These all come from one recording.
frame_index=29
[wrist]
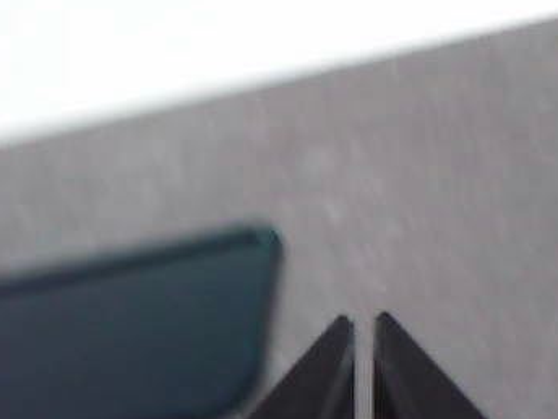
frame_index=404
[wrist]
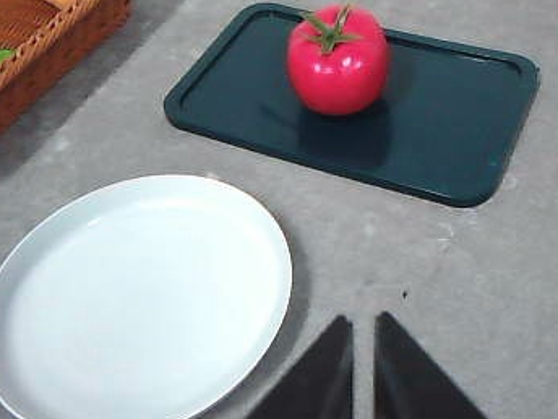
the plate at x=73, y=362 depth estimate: 448mm
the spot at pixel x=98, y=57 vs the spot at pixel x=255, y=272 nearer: the spot at pixel x=255, y=272
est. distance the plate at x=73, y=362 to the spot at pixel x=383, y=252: 196mm
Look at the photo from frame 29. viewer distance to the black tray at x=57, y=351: 445mm
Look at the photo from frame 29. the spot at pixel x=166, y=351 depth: 412mm
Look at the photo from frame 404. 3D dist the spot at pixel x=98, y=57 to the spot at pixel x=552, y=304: 425mm
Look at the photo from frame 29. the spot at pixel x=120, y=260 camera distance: 511mm
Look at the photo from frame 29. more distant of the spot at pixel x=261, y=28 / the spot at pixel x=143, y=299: the spot at pixel x=261, y=28
